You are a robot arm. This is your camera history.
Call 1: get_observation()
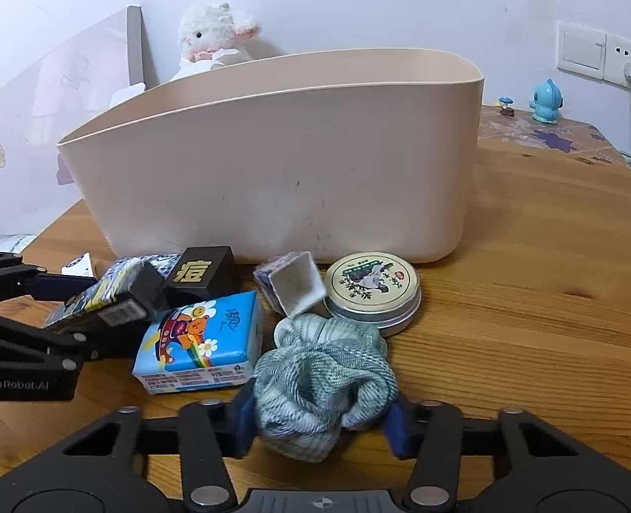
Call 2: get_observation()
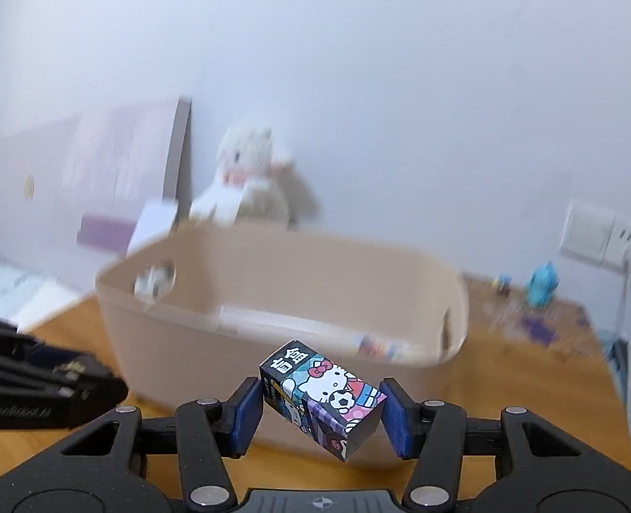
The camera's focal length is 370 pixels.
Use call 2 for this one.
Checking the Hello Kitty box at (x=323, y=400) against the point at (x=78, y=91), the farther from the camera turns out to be the point at (x=78, y=91).
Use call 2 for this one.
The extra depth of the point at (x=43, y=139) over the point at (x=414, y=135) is 345 millimeters.
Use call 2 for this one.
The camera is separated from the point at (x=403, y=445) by 90 millimeters.
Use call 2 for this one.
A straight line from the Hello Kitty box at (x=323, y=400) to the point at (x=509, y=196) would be 592 millimeters long.
